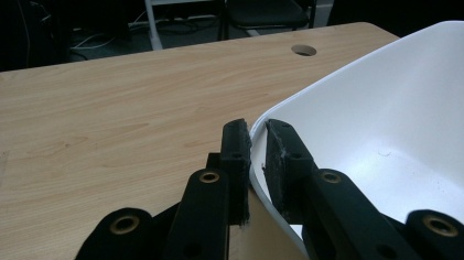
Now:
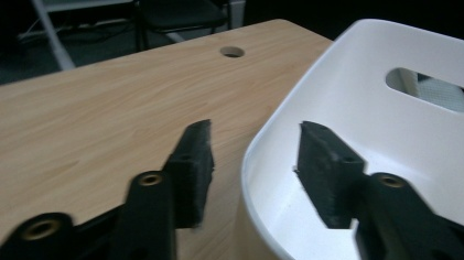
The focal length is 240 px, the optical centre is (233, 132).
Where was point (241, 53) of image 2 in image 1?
[313, 52]
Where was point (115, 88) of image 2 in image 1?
[189, 70]
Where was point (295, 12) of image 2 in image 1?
[389, 18]
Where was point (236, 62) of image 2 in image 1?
[305, 60]
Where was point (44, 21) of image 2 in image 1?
[149, 13]
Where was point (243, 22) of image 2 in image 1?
[327, 23]
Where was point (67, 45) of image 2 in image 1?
[162, 35]
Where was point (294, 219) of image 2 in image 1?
hidden
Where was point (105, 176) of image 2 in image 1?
[166, 139]
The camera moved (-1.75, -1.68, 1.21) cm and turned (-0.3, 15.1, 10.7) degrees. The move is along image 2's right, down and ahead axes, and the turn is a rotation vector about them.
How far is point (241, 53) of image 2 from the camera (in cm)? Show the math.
In image 1: (313, 52)
Lens distortion: small
Without the rotation = (313, 52) rotated by (0.3, -15.1, -10.7) degrees = (232, 47)
Shift in x = 232 - 241 = -9 px, too small to triangulate
Depth ≈ 47.9 cm
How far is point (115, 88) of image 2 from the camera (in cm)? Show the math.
In image 1: (189, 70)
Lens distortion: small
Without the rotation = (189, 70) rotated by (0.3, -15.1, -10.7) degrees = (106, 79)
Shift in x = 106 - 115 = -9 px, too small to triangulate
Depth ≈ 35.7 cm
